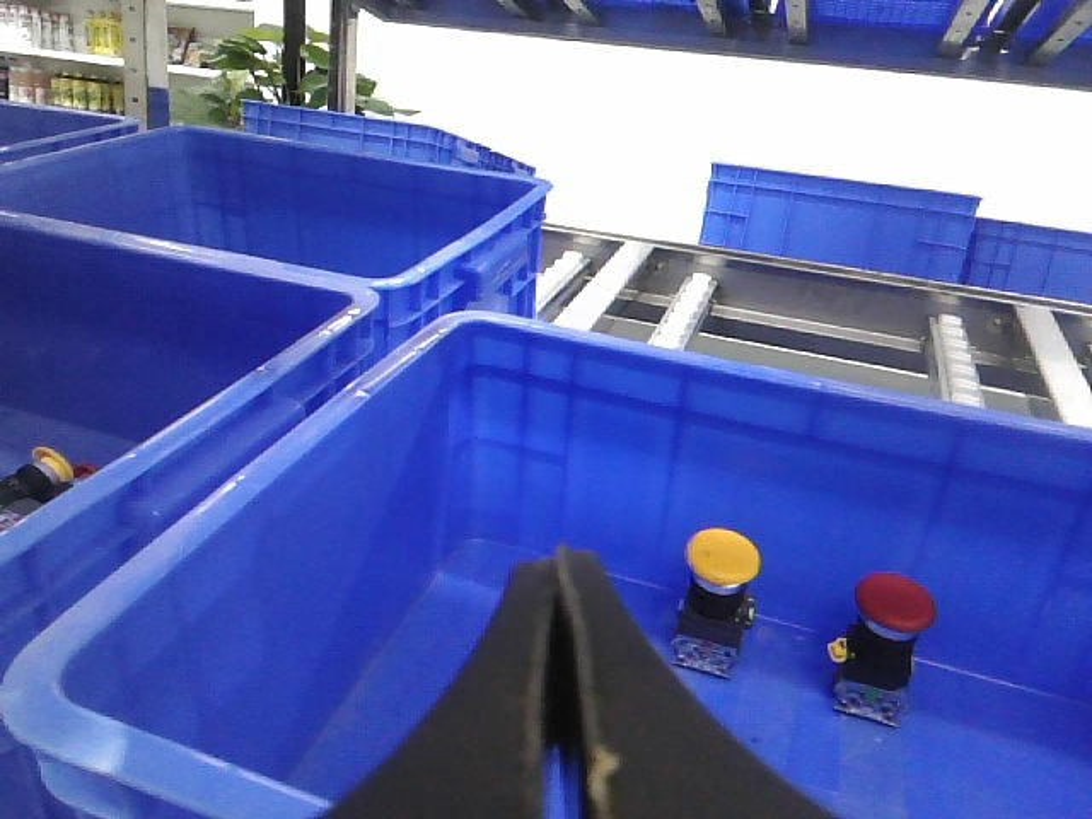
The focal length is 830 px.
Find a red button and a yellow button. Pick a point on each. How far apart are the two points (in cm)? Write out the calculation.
Red button: pixel (893, 601), depth: about 40.6 cm
Yellow button: pixel (722, 555), depth: about 42.3 cm
Gap in the image plane: about 8.0 cm
Depth gap = 42.3 - 40.6 = 1.7 cm
Straight-line distance = sqrt(gap in the image plane^2 + depth gap^2) = sqrt(8.0^2 + 1.7^2) = 8.2 cm
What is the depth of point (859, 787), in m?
0.394
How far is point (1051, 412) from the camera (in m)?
0.754
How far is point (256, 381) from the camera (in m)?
0.383
